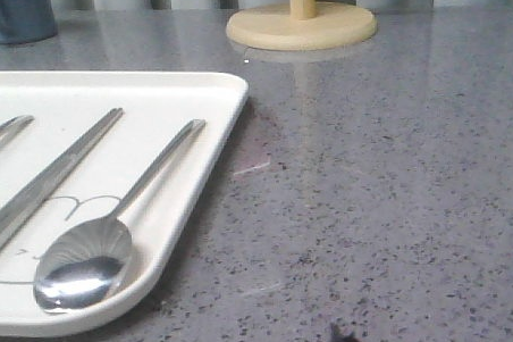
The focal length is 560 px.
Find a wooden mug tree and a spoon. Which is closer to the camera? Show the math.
Wooden mug tree: at (301, 25), depth ~ 53.1 cm
Spoon: at (82, 267), depth ~ 22.2 cm
Depths: 22.2 < 53.1
Closer: spoon
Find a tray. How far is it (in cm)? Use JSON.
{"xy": [67, 101], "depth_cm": 39.8}
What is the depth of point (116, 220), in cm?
24.0
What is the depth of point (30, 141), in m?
0.345
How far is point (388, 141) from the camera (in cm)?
33.8
